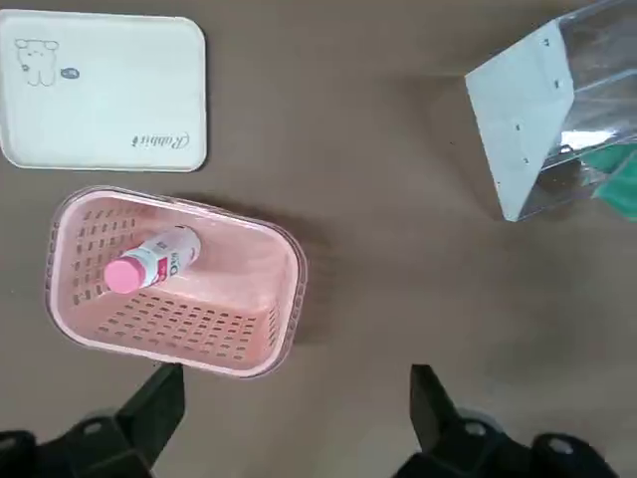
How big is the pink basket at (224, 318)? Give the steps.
Physical size ≈ 29.7 cm
Edges: (49, 255), (301, 307)
Apparent size = √((301 - 49)² + (307 - 255)²) = 257 px
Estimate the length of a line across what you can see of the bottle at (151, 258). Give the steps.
Physical size ≈ 5.0 cm
Edges: (143, 243), (162, 280)
Apparent size = √((162 - 143)² + (280 - 243)²) = 42 px
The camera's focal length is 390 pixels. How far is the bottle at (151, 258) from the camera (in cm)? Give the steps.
Depth = focal length × physical size / apparent size = 390 × 5.0 / 42 = 46.4 cm
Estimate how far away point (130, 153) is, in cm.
59.0
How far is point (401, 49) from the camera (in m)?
0.58
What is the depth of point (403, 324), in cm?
65.4
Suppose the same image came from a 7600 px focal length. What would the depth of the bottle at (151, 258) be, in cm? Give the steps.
Depth = focal length × physical size / apparent size = 7600 × 5.0 / 42 = 904.8 cm
